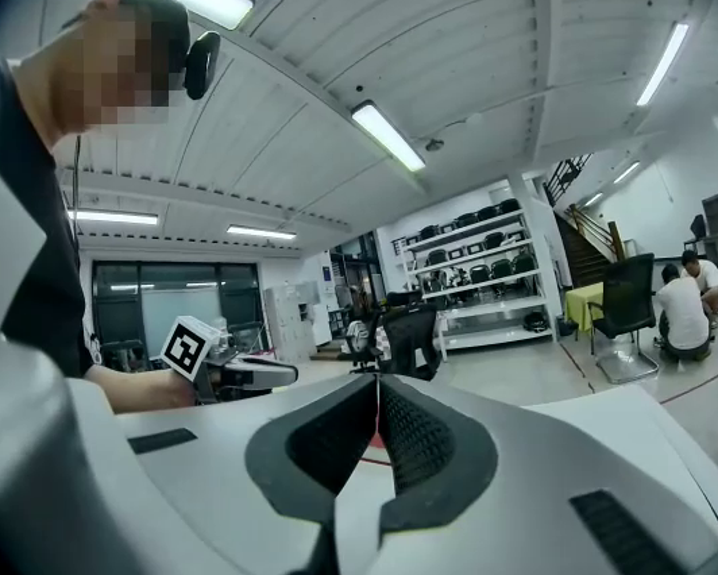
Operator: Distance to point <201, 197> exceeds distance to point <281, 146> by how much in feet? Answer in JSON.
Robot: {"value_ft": 1.1}
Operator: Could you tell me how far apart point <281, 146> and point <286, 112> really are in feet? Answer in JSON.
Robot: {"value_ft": 1.5}
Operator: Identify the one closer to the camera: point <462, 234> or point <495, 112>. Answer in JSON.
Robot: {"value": "point <495, 112>"}
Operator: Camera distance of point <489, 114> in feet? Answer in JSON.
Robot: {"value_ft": 5.3}
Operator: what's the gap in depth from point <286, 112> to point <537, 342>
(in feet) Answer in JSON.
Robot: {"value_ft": 2.5}
